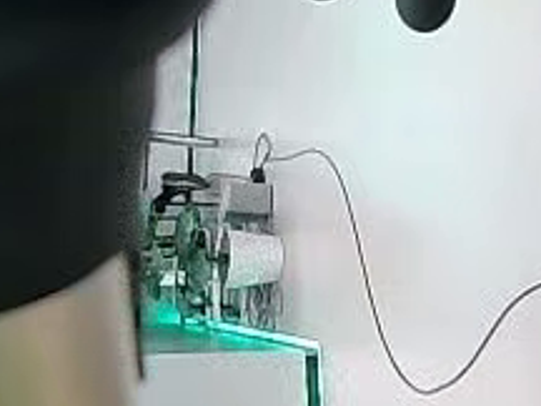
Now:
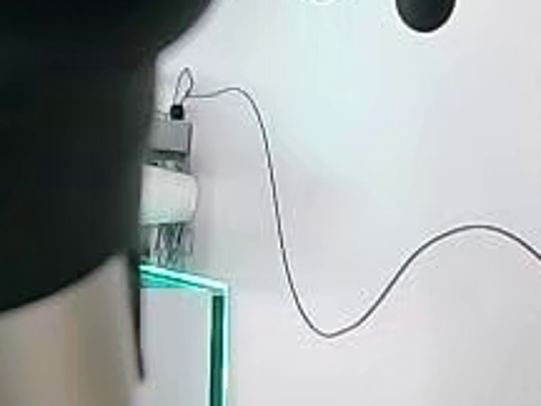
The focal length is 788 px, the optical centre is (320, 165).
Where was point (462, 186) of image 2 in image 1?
out of view
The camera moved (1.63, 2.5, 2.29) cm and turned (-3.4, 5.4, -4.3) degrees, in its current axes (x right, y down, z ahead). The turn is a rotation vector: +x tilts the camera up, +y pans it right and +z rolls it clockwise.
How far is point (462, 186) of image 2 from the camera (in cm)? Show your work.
Match in image 1: out of view, so can't triangulate
Depth ~ 122.5 cm
